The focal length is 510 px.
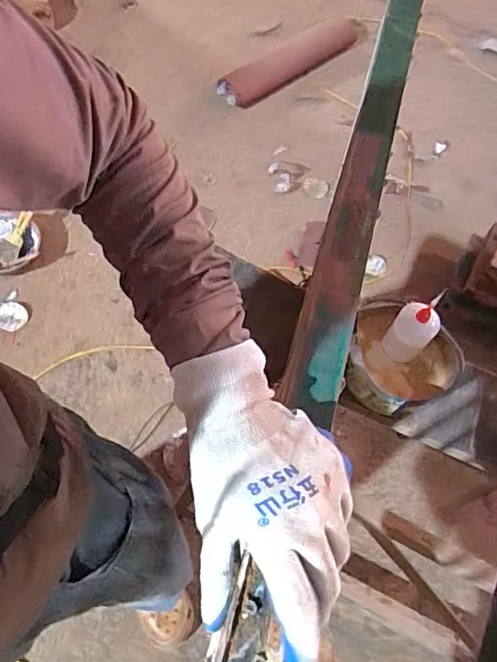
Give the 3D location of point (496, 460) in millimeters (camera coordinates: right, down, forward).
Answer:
(334, 175, 686)

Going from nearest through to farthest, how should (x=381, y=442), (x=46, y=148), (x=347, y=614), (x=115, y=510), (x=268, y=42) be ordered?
1. (x=46, y=148)
2. (x=115, y=510)
3. (x=347, y=614)
4. (x=381, y=442)
5. (x=268, y=42)

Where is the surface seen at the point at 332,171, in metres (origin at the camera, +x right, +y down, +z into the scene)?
(0.292, -0.557, 1.777)

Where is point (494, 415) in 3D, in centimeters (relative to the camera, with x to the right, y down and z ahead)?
(34.6, 12.0, 71.6)

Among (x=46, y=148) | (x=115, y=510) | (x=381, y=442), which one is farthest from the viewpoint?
(x=381, y=442)

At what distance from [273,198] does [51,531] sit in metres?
1.46

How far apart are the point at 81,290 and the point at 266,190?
0.69 metres

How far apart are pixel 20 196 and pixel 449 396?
61.4cm

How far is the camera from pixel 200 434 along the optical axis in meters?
0.30

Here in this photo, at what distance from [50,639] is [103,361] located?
65.8cm

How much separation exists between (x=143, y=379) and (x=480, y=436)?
3.030 feet

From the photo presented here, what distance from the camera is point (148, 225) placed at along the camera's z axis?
12.54 inches

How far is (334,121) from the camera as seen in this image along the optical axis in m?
1.88

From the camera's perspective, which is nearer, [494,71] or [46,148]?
[46,148]

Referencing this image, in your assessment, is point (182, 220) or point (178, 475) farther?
point (178, 475)

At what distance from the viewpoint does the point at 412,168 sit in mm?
1795

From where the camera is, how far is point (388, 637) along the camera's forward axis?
115.8cm

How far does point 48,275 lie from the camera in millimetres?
1543

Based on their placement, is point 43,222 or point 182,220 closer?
point 182,220

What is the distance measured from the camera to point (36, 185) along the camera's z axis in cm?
27.1

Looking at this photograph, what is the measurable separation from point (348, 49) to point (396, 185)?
0.66 metres

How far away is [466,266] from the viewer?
1.52m

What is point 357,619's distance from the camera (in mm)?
1175
